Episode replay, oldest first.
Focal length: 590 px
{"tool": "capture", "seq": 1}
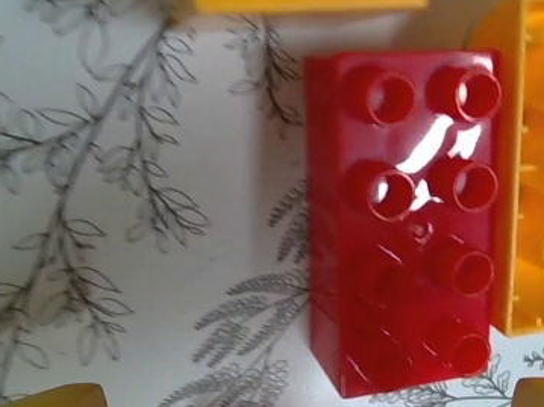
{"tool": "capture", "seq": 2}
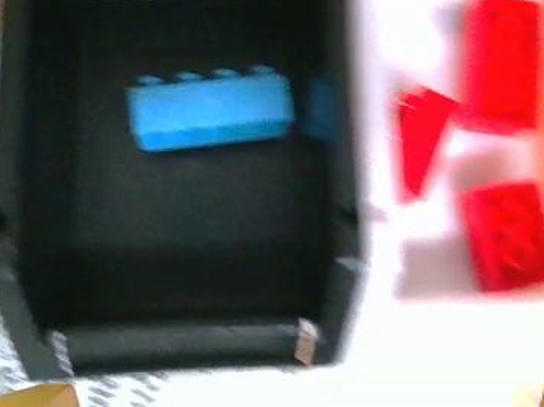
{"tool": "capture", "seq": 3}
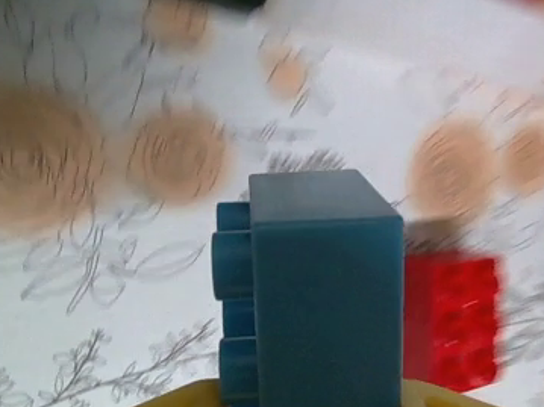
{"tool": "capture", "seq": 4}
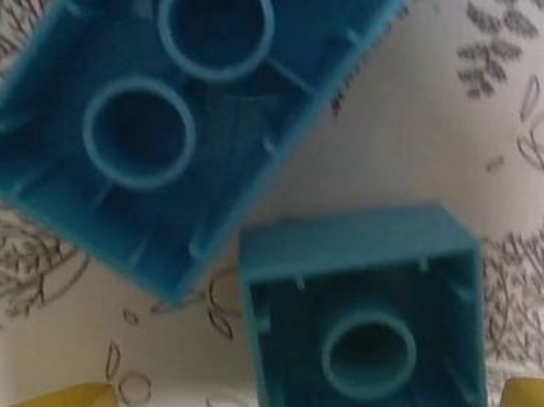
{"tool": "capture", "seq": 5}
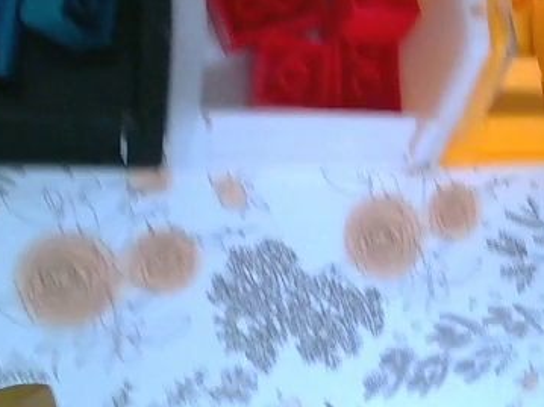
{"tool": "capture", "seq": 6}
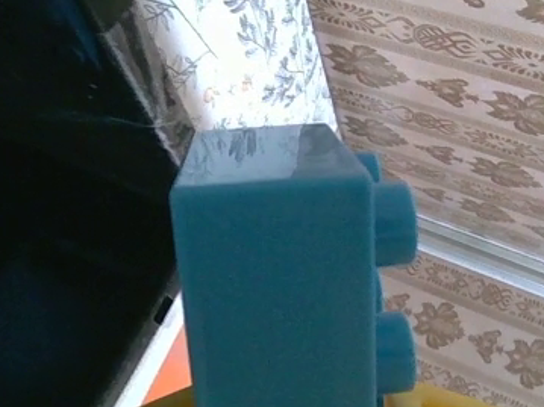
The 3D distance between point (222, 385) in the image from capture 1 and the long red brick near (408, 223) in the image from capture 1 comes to 53 millimeters.
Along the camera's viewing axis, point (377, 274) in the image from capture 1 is 105 millimeters out.
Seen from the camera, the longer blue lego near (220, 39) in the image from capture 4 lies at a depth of 80 millimeters.
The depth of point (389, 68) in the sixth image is 467 millimeters.
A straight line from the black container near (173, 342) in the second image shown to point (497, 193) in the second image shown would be 154 millimeters long.
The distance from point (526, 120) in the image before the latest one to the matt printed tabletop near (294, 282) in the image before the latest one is 131 millimeters.
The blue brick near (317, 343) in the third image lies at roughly 75 millimeters from the camera.
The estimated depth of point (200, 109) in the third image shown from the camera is 175 millimeters.
